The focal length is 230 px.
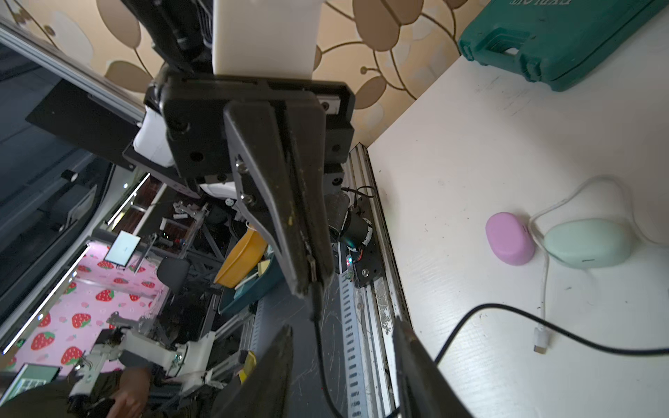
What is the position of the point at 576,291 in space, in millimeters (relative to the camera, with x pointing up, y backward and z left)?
(-79, -228, -230)

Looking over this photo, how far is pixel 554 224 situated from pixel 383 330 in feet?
0.850

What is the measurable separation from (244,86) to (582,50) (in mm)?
400

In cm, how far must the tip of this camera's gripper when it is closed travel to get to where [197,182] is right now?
12.1

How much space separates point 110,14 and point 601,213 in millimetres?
865

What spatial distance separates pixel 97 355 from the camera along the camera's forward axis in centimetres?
72.5

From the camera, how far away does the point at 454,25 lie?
53.2 cm

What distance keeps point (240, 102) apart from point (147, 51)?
0.630 m

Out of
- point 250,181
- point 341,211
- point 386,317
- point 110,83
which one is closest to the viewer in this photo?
point 250,181

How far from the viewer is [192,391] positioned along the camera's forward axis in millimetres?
770

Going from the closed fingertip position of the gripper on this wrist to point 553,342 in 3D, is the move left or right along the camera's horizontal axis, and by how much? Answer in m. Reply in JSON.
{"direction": "right", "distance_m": 0.204}

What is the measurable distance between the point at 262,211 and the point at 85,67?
737 mm

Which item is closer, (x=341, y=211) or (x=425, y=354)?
(x=425, y=354)

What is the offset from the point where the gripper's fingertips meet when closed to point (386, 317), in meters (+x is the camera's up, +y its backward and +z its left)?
(-0.116, -0.276, -0.074)

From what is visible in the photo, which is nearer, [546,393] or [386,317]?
[546,393]

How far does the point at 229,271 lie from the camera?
0.773 m

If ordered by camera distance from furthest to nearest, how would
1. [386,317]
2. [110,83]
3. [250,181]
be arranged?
[110,83] > [386,317] > [250,181]

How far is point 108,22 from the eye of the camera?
1.611 ft

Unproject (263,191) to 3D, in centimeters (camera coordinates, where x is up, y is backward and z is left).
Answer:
(0.6, -10.6, 3.4)

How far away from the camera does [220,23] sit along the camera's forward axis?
0.337 feet

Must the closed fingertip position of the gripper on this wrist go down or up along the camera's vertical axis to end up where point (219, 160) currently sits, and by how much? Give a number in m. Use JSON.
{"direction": "up", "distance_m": 0.075}

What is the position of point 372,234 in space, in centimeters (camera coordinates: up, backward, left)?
(-5.5, -46.3, -6.4)

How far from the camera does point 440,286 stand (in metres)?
0.331

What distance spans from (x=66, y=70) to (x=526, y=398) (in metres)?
0.968

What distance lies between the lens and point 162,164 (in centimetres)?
31.3

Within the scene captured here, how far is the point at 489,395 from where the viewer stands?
24.3cm

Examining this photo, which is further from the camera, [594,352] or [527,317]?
[527,317]
